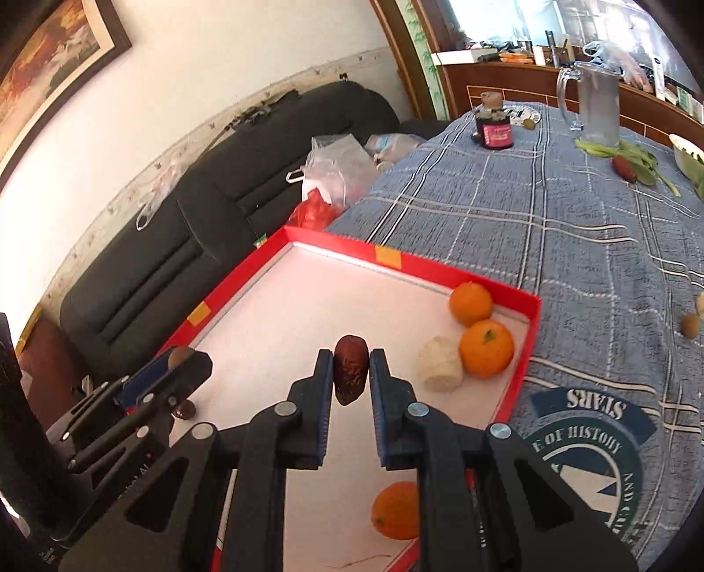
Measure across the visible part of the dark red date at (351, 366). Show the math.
Actual span ~ 3.2 cm
Edges: (351, 335), (351, 403)
Span in the image = 403 - 335 = 68 px
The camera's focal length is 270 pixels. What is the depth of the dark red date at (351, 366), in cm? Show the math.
Distance = focal length * actual span / span in the image = 270 * 3.2 / 68 = 12.7 cm
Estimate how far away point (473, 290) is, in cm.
16.1
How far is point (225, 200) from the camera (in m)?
0.880
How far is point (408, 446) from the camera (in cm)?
6.7
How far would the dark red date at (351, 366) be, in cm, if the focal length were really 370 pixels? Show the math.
Distance = focal length * actual span / span in the image = 370 * 3.2 / 68 = 17.4 cm
